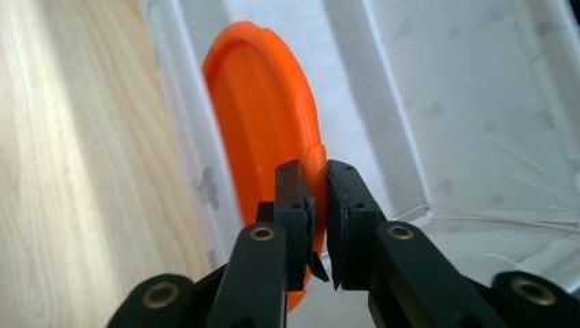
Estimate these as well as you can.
Prompt: Depth estimate for the spot at pixel (174, 241), please. Answer in inches.
Response: 11.2in

Prompt: Which would the camera see as farther away: the spot at pixel (118, 40) or the spot at pixel (307, 127)?
Response: the spot at pixel (118, 40)

Prompt: the spot at pixel (420, 45) further from lens than the spot at pixel (73, 64)
Write 1 for yes and 0 for no.
Response: 1

Prompt: How much is the distance from the spot at pixel (420, 45) to the spot at pixel (174, 241)? Answer in inches.
Response: 13.3in

Prompt: So how far away from us is the spot at pixel (103, 213) in this picture? Answer in inches.
Response: 10.6in

Prompt: Does the spot at pixel (301, 157) fall at a range of less than 6in from the camera? Write 1 for yes and 0 for no.
Response: 1

Prompt: I want to know how far the spot at pixel (103, 213) is from the spot at pixel (301, 157). Answer in inches.
Response: 9.5in

Prompt: What distance is there between the spot at pixel (73, 64) and the spot at pixel (307, 127)? Answer in inches.
Response: 11.1in

